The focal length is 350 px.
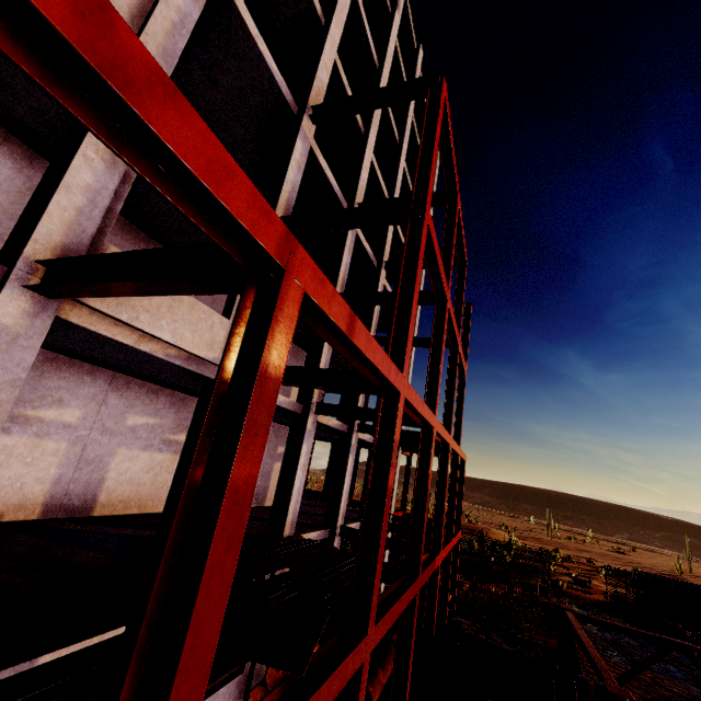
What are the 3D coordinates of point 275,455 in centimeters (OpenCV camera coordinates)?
(-358, 498, 1670)

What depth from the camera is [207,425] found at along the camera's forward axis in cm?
262

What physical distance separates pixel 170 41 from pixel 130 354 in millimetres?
5599

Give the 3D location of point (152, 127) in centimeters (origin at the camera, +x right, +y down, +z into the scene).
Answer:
(-98, -110, 174)

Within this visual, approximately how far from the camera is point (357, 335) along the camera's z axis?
4301mm

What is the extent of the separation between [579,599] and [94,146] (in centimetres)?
3613

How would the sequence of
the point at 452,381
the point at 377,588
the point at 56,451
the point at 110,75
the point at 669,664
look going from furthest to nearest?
1. the point at 669,664
2. the point at 452,381
3. the point at 56,451
4. the point at 377,588
5. the point at 110,75

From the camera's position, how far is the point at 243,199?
2352 mm

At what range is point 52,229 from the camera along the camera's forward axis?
4.63m

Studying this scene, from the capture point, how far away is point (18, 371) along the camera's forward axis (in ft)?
14.3

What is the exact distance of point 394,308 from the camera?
6965 millimetres

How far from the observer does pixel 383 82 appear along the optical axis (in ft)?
52.8

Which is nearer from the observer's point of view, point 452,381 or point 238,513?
point 238,513

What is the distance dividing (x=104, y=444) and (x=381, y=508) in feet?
26.2

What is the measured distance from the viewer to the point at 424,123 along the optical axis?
28.1 ft

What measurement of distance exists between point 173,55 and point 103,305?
15.1ft

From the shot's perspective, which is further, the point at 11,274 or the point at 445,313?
the point at 445,313

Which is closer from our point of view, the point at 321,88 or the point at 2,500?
the point at 2,500

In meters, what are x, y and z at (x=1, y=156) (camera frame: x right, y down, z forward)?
(-7.22, -4.03, 7.26)

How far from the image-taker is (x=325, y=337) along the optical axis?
14.1 feet

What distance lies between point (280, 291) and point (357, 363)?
267cm

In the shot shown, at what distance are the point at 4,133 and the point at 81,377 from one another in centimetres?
544

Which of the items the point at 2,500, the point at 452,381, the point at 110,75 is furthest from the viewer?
the point at 452,381
